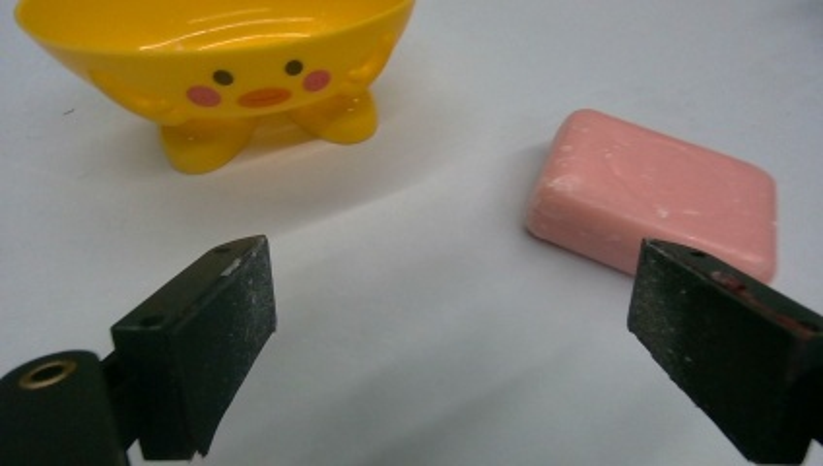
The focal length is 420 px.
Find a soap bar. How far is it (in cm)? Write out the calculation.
Position in the image: (653, 195)
Opposite edges: (543, 169), (776, 248)
Size in the image = √((776 − 543)² + (248 − 169)²) = 246 px
Actual size ≈ 7.5 cm
Distance = focal length × actual size ÷ size in the image = 420 × 7.5 ÷ 246 = 12.8 cm
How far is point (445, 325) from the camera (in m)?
0.14
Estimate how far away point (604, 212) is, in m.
0.14
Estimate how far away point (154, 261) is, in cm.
14.5
